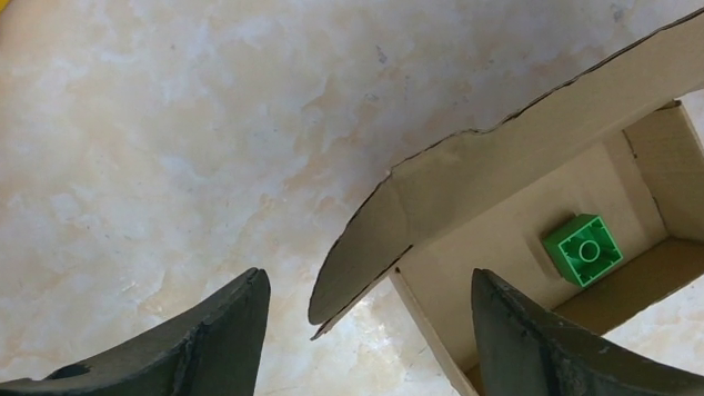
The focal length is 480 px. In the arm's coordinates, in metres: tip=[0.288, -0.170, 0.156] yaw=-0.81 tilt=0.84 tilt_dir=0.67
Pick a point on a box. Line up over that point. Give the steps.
Box: pixel (438, 208)
Going straight down, the gripper lands at: (347, 244)
Gap right in the picture ≈ 0.017 m
Gap up in the picture ≈ 0.024 m
Picture right, in the arm's axes = (cos(yaw), sin(yaw)) = (cos(-0.81), sin(-0.81)) = (0.689, -0.724)
Picture up, in the arm's axes = (-sin(yaw), cos(yaw)) = (0.724, 0.689)
Move = gap right * picture right + gap up * picture up = 0.017 * (0.689, -0.724) + 0.024 * (0.724, 0.689) = (0.029, 0.004) m
Target = tip + move = (0.288, -0.170) + (0.029, 0.004) = (0.317, -0.166) m
Distance to move = sqrt(0.029^2 + 0.004^2) = 0.029 m
Lined up already (within 0.02 m)? 0.029 >= 0.02, so no
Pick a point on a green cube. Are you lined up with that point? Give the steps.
Green cube: pixel (581, 247)
Going straight down, the gripper lands at: (347, 244)
Gap right in the picture ≈ 0.139 m
Gap up in the picture ≈ -0.001 m
Picture right, in the arm's axes = (cos(yaw), sin(yaw)) = (cos(-0.81), sin(-0.81)) = (0.689, -0.724)
Picture up, in the arm's axes = (-sin(yaw), cos(yaw)) = (0.724, 0.689)
Move = gap right * picture right + gap up * picture up = 0.139 * (0.689, -0.724) + (-0.001) * (0.724, 0.689) = (0.095, -0.101) m
Target = tip + move = (0.288, -0.170) + (0.095, -0.101) = (0.383, -0.271) m
Distance to move = sqrt(0.095^2 + (-0.101)^2) = 0.139 m
Lined up (within 0.02 m)? 0.139 >= 0.02, so no
